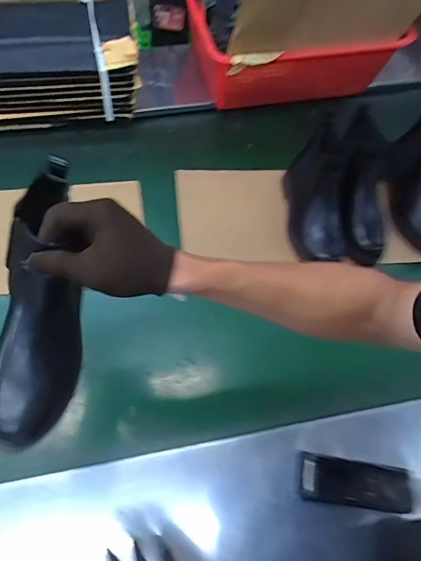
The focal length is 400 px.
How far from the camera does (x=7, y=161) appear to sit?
851 mm

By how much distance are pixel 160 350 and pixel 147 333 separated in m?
0.04

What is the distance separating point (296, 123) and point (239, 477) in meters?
0.78

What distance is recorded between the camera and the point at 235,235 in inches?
32.75

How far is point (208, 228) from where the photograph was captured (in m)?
0.82

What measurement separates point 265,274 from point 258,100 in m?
0.68

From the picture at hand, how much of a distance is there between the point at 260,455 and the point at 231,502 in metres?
0.09

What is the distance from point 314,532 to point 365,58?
2.889 feet

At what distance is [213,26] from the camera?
78.8 centimetres

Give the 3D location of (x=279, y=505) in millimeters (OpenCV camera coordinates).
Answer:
(93, 332, 597)

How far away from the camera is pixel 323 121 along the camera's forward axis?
76.5 cm

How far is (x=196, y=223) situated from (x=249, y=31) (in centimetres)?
36.9

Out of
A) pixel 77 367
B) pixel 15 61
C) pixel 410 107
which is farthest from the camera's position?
pixel 410 107

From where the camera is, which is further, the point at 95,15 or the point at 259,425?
the point at 95,15

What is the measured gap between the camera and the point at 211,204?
2.775 ft

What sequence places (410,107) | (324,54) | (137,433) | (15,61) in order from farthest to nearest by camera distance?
(410,107)
(324,54)
(15,61)
(137,433)

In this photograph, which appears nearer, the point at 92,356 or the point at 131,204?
the point at 92,356

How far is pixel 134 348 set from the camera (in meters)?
0.69

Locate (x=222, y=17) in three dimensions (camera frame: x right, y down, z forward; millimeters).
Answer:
(13, -482, 750)

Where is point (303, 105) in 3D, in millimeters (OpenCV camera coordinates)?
(204, -409, 980)

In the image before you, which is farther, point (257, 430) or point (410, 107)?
point (410, 107)

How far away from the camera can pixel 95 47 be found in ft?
2.60

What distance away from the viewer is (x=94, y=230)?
339 millimetres
